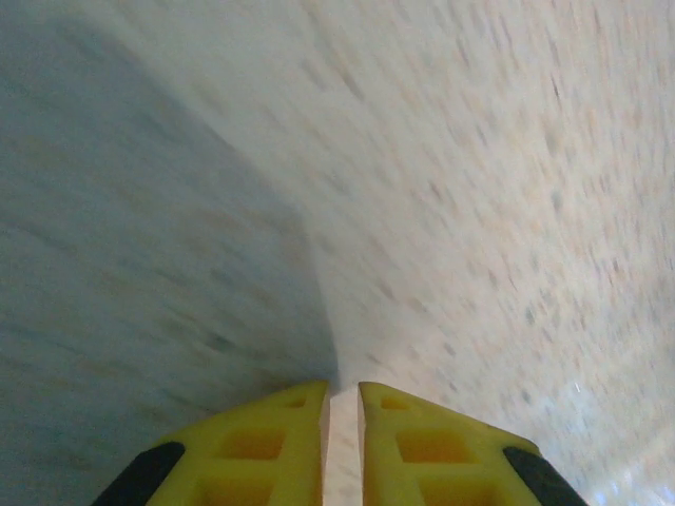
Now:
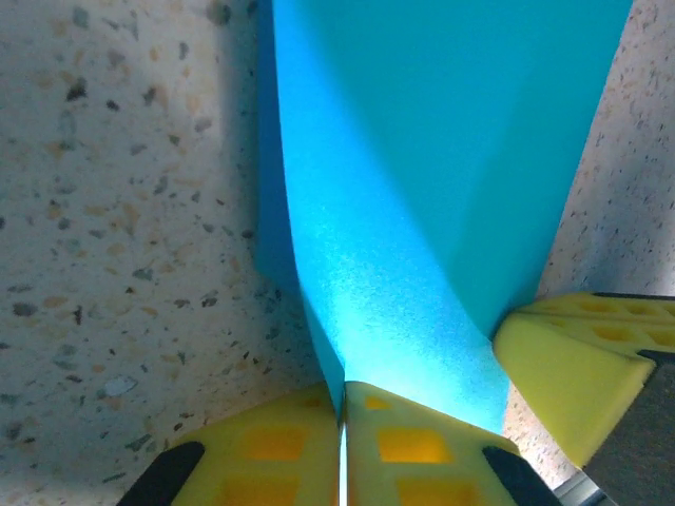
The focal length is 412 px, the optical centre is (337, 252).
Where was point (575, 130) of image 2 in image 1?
out of view
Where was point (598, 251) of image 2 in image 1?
out of view
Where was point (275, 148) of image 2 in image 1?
out of view
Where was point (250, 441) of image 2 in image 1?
on the gripper
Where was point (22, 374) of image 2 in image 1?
out of view
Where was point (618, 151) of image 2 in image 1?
out of view
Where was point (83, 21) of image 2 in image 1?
out of view
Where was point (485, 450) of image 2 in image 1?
on the gripper
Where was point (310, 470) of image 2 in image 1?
on the gripper
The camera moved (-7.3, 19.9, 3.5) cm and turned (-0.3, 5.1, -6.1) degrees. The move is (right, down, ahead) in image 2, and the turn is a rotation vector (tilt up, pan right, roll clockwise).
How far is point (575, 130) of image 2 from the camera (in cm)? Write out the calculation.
Same point in image 1: out of view, so can't triangulate
Depth by eye: about 11.8 cm
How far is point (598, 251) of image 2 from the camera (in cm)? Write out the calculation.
Same point in image 1: out of view, so can't triangulate
Depth by eye: about 15.5 cm
